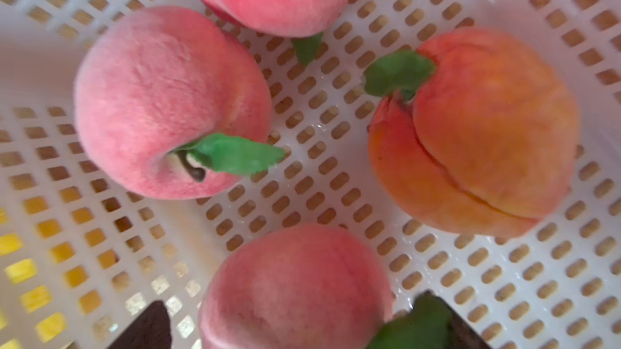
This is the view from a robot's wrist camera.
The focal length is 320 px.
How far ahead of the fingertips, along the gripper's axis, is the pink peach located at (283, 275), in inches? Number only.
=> 0.2
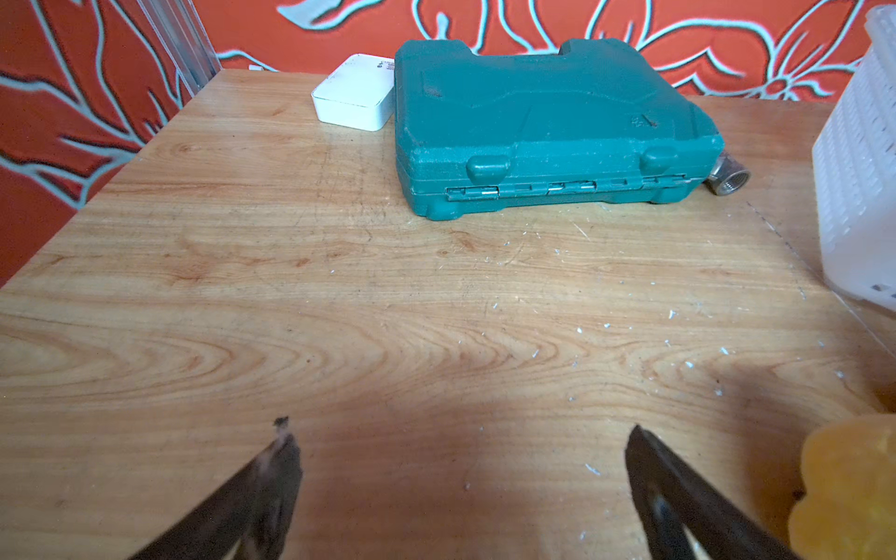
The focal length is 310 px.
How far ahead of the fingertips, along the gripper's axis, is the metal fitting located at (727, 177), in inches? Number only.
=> 7.9
